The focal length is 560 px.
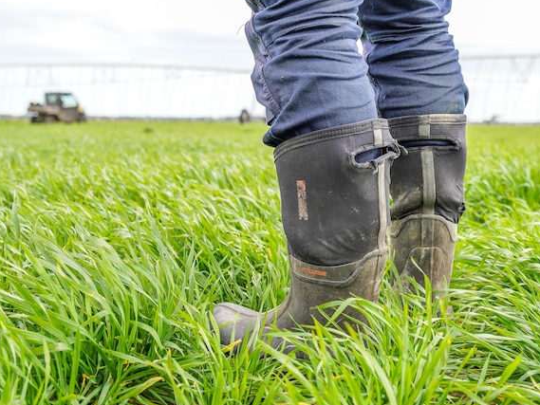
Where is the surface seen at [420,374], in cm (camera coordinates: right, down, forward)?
(31, 35, 113)

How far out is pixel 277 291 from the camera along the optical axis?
1721 mm

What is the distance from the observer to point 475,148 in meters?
6.14

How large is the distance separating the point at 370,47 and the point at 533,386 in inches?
40.8

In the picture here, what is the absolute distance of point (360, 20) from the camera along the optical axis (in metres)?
1.67

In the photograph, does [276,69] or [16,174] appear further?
[16,174]

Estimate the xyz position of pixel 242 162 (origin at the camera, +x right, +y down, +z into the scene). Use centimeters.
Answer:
(-22, -32, 453)

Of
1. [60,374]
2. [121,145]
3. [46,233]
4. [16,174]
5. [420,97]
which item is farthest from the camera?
[121,145]

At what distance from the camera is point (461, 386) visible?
1.11 meters

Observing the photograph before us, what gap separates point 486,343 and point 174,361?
0.71m

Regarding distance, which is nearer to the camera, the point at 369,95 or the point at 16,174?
the point at 369,95

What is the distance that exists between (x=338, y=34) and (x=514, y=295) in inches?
38.9

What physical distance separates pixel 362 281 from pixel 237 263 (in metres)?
0.68

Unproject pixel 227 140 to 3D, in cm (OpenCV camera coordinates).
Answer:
(-65, -95, 874)

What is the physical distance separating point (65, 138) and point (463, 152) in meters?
8.66

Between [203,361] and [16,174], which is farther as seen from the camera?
[16,174]

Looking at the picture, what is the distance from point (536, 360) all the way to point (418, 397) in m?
0.46

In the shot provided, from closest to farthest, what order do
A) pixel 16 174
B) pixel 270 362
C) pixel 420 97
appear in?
pixel 270 362, pixel 420 97, pixel 16 174

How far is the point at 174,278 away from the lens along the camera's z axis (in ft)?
5.47

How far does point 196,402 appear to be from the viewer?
1.22m

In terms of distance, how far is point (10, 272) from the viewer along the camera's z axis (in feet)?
5.16

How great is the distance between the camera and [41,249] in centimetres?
162

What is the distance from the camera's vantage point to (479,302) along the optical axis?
1.70 meters
